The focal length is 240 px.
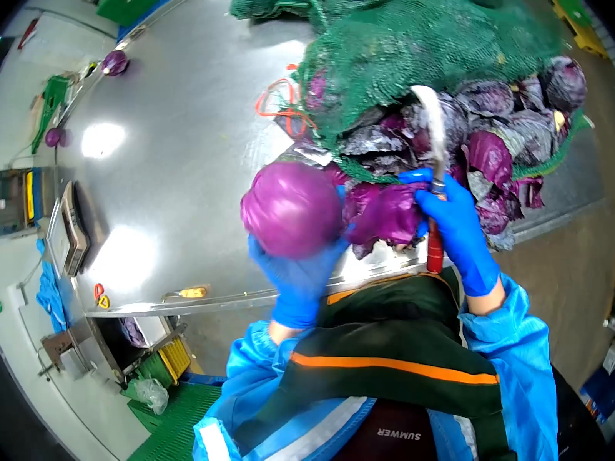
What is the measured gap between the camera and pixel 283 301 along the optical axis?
1.011ft

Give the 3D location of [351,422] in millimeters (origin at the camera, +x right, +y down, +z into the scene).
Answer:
(35, 152, 139)

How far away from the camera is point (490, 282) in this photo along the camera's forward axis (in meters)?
0.207

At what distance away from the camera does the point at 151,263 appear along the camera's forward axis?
2.170 ft

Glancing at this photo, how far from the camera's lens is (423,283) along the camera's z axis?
0.387 metres

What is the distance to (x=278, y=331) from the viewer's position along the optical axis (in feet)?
1.024

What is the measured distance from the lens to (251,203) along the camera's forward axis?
0.219 metres

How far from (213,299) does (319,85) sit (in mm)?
557

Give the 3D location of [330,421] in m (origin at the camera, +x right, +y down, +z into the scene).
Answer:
(0.018, 0.148, 0.139)

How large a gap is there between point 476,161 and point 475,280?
21.5 cm

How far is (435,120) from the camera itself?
0.666 ft

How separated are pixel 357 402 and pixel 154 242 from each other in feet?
2.359

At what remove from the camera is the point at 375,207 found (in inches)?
9.71

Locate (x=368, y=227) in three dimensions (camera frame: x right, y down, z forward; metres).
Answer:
(0.066, -0.004, 0.251)

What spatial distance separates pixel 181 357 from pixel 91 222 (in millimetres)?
1611

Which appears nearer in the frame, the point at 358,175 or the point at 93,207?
the point at 358,175

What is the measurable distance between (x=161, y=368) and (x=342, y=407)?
2.154 meters

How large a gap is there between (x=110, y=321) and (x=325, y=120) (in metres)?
1.927

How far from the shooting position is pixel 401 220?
0.913 ft
